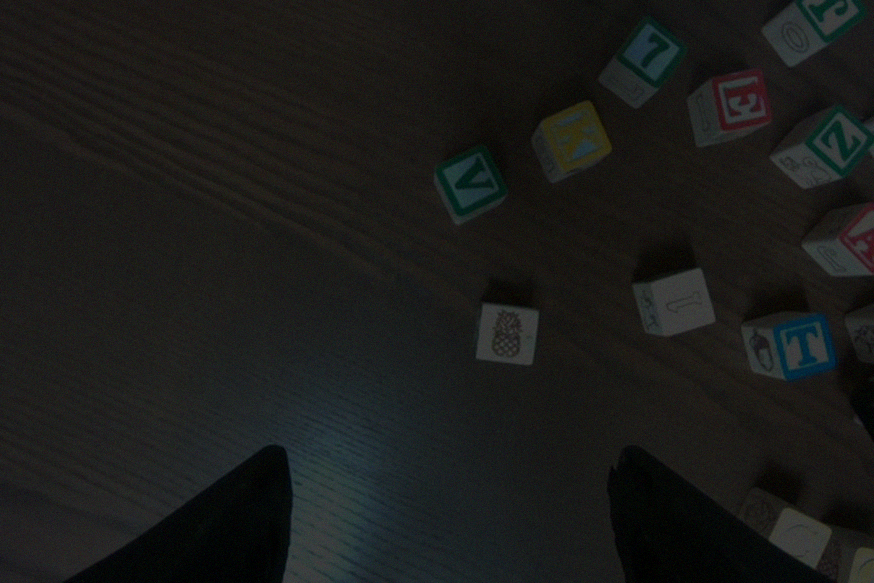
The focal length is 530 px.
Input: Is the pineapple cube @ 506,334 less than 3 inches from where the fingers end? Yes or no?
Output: No
